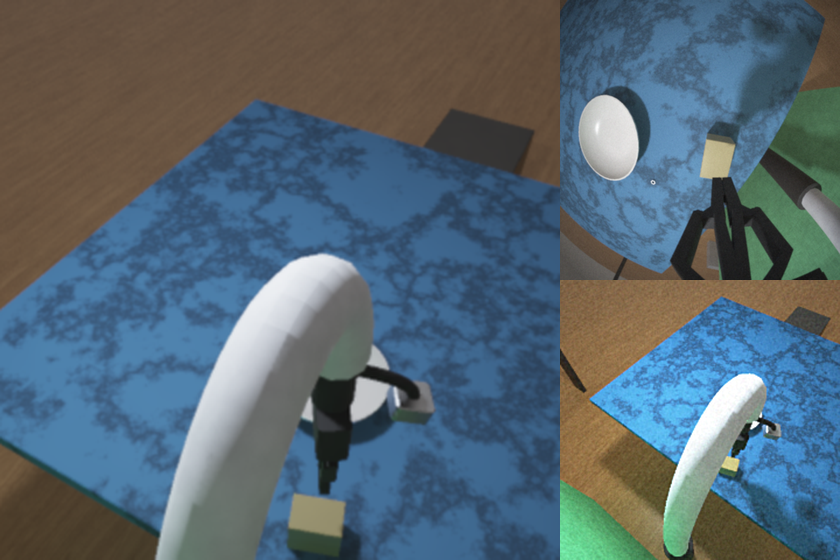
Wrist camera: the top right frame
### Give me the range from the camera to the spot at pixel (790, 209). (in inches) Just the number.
17

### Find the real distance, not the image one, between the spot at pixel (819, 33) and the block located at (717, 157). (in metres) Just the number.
0.42

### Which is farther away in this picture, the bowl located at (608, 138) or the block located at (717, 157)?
bowl

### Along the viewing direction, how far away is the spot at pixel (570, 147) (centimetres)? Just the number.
31

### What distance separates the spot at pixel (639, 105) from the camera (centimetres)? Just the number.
27

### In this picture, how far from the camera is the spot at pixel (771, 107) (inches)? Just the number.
10

